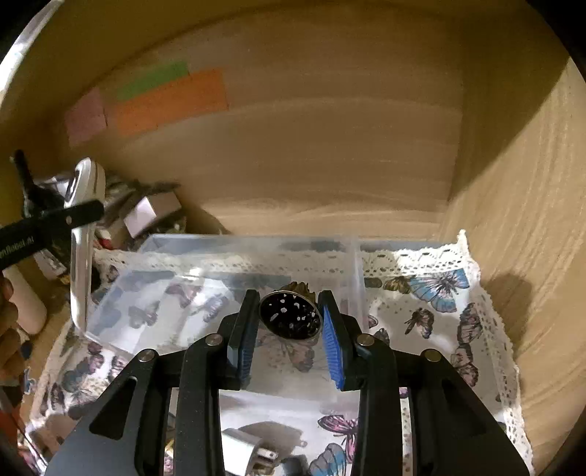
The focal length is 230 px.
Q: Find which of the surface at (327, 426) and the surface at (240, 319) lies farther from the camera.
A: the surface at (327, 426)
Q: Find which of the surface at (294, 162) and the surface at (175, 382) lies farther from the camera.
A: the surface at (294, 162)
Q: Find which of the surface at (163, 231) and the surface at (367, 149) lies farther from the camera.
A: the surface at (163, 231)
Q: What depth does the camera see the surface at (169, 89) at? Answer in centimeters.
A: 23.0 centimeters
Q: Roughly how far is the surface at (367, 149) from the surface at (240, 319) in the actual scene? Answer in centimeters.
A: 26.3 centimeters
